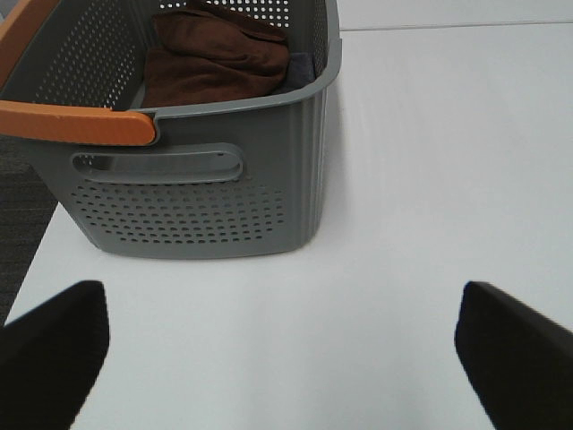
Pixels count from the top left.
Input: With depth held fixed, what translation aligns the gripper with the orange handle?
a. left 0.12 m, down 0.02 m
b. left 0.12 m, up 0.02 m
c. right 0.12 m, up 0.02 m
d. right 0.12 m, down 0.02 m
Output: b.
Input: Does the TCP fall short of the brown towel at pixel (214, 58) after 0.97 m along its heading?
a. No
b. Yes
Output: a.
Input: How far is the grey perforated basket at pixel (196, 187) displaced sideways from the gripper fingers?
a. right 0.06 m
b. left 0.06 m
Output: b.
Input: How far should the hand move laterally to line up with the brown towel?
a. right 0.08 m
b. left 0.08 m
Output: b.
Input: how far do I still have to push forward to be even with the grey perforated basket
a. 0.05 m
b. 0.20 m
c. 0.10 m
d. 0.40 m
Output: b.
Input: Along the line the hand is pointing, how far ahead of the fingertips does the orange handle lie?
a. 0.28 m
b. 0.05 m
c. 0.16 m
d. 0.09 m
Output: c.
Input: Determine, in the wrist camera frame, whether the TCP must shift up or down to point straight at the brown towel.
a. up
b. down
Output: a.
